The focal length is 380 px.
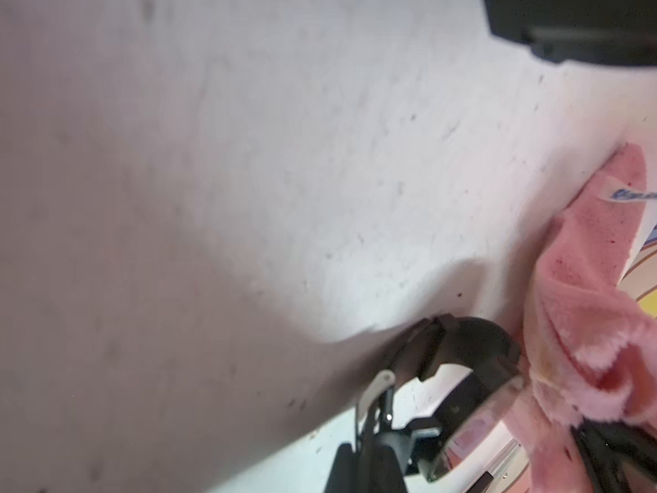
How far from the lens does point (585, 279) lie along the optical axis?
0.149m

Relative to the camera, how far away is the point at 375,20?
0.172ft

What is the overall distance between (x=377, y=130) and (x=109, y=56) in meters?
0.038

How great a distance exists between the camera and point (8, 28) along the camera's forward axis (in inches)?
1.32

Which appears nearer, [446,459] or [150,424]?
[150,424]

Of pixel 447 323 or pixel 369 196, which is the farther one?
pixel 447 323

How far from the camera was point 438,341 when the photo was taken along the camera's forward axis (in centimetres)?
11.5

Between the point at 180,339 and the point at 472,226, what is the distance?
0.259ft

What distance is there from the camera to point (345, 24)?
50 mm

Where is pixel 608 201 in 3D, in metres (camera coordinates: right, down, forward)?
(0.129, -0.019, 0.163)

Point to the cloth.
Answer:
[577, 328]

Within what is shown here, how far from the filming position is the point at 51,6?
3.4 centimetres

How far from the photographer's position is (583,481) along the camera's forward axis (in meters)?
0.134

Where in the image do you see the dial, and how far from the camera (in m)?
[476,416], 0.104 m

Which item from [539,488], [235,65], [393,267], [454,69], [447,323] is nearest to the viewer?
[235,65]

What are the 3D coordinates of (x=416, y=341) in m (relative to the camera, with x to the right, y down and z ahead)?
(0.026, 0.026, 0.108)

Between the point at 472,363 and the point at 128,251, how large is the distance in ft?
0.345

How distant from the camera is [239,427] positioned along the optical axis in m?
0.079

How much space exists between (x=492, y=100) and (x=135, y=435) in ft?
0.292
